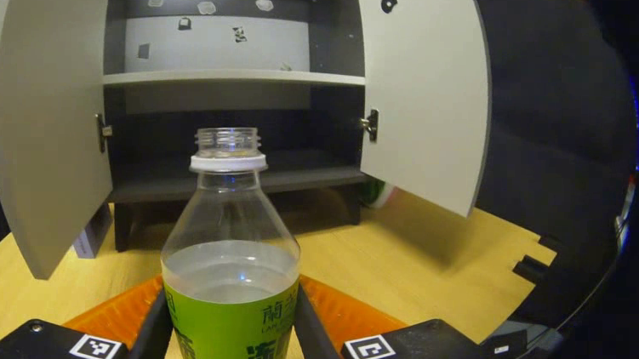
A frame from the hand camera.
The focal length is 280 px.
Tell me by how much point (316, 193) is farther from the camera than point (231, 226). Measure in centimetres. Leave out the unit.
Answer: 57.8
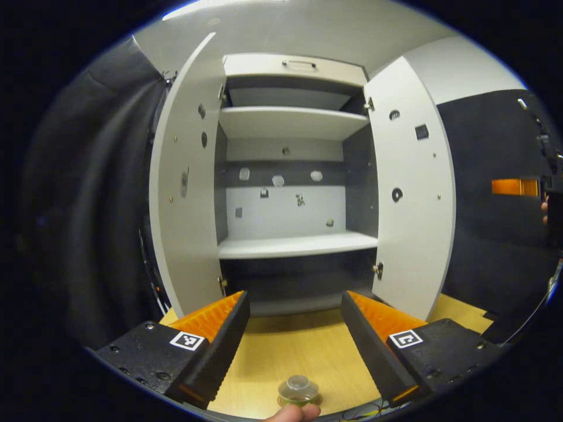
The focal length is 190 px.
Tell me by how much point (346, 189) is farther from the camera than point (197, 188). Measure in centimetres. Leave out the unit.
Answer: 40.1
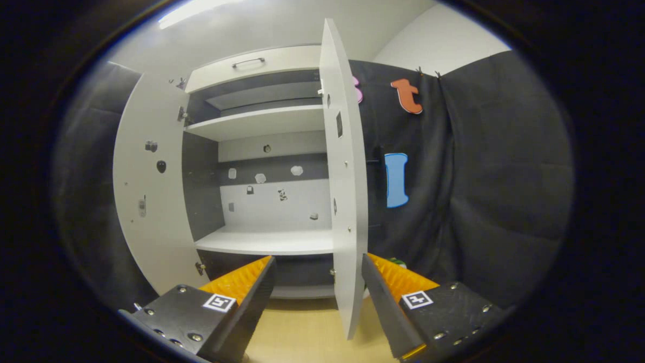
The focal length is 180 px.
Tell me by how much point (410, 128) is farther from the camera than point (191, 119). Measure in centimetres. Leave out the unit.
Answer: 40.8
